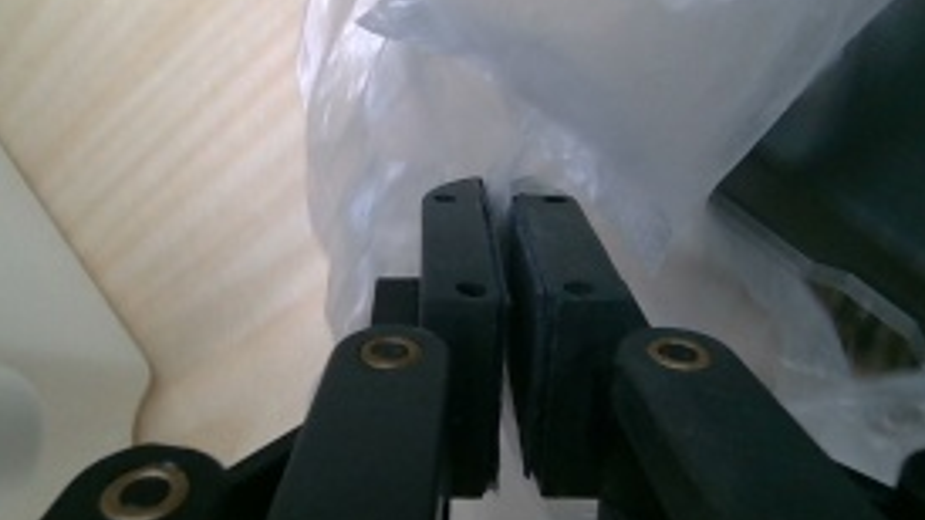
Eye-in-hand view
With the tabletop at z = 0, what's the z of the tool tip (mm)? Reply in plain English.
I'd estimate 23 millimeters.

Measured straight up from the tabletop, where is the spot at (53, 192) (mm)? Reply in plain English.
Its height is 0 millimeters.

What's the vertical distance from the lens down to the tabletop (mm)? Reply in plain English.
It's 134 millimeters up.

